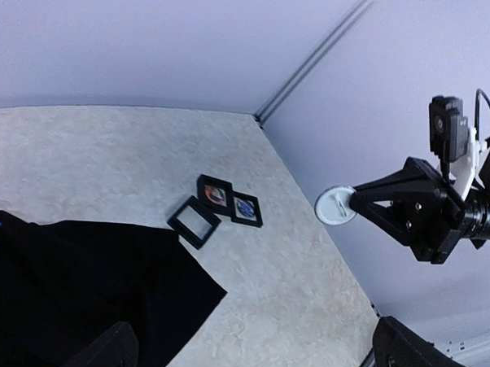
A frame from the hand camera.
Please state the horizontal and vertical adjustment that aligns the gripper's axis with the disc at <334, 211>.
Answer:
right by 75 mm, down by 33 mm
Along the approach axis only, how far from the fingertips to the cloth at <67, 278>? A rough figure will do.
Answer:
130 mm
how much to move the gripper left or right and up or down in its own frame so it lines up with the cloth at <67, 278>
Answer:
left by 196 mm, down by 104 mm
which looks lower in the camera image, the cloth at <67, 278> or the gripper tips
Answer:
the gripper tips
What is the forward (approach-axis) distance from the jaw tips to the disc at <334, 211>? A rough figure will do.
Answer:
157 mm
